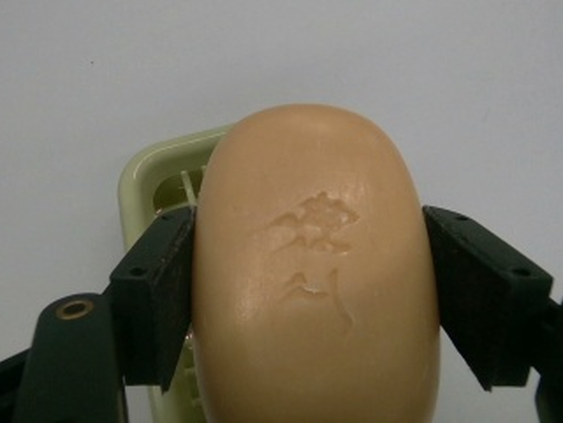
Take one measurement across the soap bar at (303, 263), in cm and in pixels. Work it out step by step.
Actual size ≈ 5.2 cm
Edge pixels: (194, 263), (430, 263)
Size in pixels = 430 - 194 = 236 px
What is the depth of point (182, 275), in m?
0.081
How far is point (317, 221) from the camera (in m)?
0.079
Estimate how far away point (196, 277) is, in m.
0.083
